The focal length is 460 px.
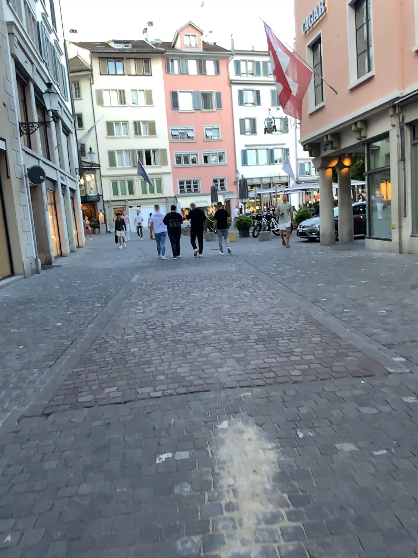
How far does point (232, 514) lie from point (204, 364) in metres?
2.06

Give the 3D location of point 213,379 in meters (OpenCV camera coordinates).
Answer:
(0.04, 0.82, 3.57)

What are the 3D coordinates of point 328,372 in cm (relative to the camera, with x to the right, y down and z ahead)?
(91, 75, 351)

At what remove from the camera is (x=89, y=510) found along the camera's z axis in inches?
81.3

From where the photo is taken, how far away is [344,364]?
3.67 m

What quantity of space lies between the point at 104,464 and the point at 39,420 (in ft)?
2.98

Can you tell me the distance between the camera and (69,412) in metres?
3.22

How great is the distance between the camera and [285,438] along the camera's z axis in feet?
8.31

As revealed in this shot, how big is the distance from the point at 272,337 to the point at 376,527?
2835 mm

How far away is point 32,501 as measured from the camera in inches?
86.2

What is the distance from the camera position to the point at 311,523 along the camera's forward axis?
183 cm

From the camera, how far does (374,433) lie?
2.50 meters

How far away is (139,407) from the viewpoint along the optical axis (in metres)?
3.14

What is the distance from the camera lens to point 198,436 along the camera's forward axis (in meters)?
2.64

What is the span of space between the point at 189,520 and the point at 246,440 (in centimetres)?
70

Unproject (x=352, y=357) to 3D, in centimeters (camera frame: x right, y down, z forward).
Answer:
(119, 69, 382)
